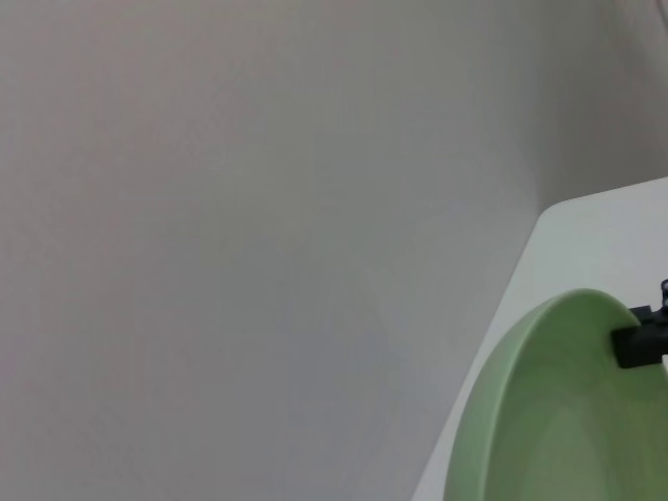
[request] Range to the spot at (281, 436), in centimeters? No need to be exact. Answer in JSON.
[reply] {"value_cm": 49}
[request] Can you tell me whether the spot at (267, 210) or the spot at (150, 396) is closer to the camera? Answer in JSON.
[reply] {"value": "spot at (150, 396)"}
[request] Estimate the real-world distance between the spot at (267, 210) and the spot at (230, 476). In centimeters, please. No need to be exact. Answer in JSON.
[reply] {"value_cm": 20}
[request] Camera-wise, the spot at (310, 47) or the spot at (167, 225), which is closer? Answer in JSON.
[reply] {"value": "spot at (167, 225)"}
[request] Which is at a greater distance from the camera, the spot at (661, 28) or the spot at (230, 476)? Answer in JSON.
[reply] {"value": "spot at (661, 28)"}
